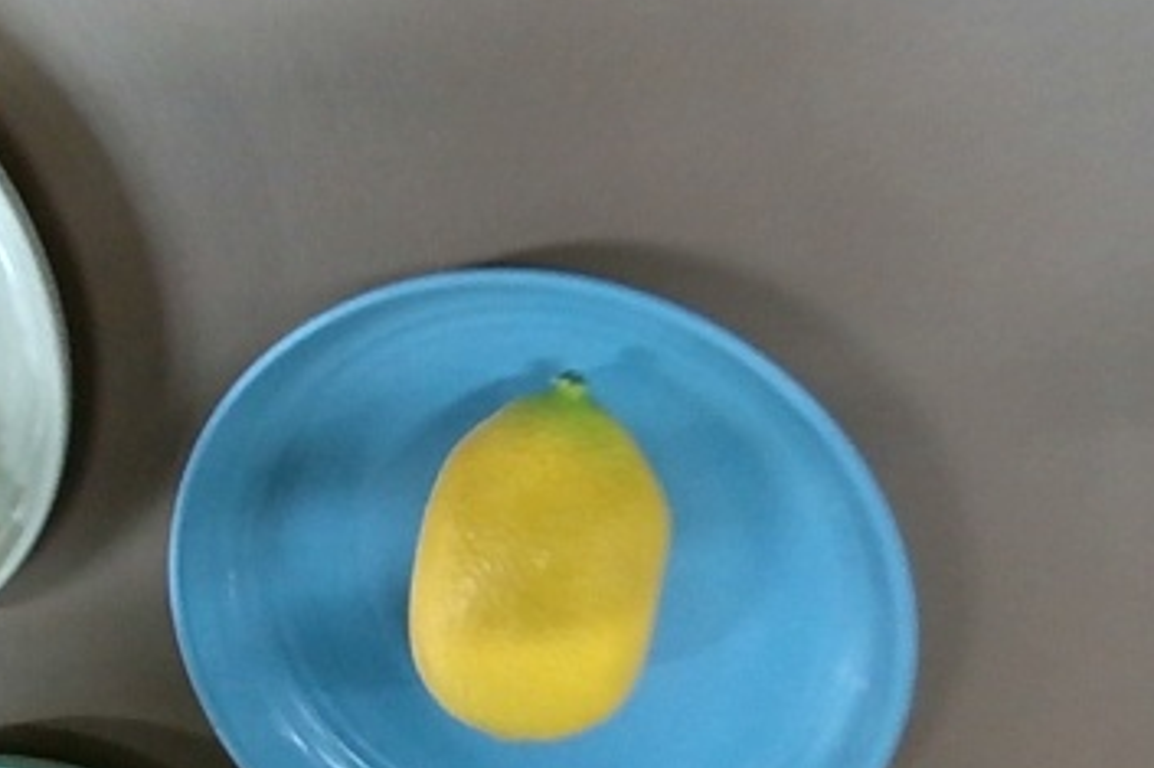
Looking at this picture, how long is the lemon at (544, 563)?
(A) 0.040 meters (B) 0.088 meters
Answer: B
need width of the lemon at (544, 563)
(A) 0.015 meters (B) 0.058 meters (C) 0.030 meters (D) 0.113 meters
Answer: B
